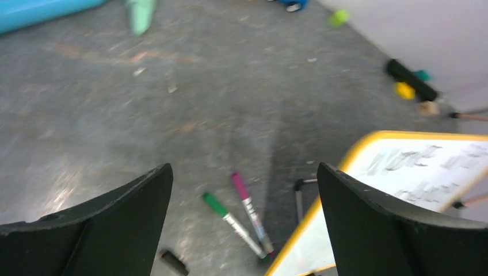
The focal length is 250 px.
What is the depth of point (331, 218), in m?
0.125
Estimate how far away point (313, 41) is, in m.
0.498
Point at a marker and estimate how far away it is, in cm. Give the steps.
Position in the image: (241, 189)
Opposite edges: (234, 173), (271, 256)
Span in the image = sqrt((271 - 234)**2 + (256 - 173)**2) = 91 px
Real span ~ 14.3 cm
Depth = focal length * real span / span in the image = 250 * 14.3 / 91 = 39.3 cm
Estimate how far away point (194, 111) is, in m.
0.355
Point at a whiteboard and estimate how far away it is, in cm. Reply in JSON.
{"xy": [422, 166], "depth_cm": 28.9}
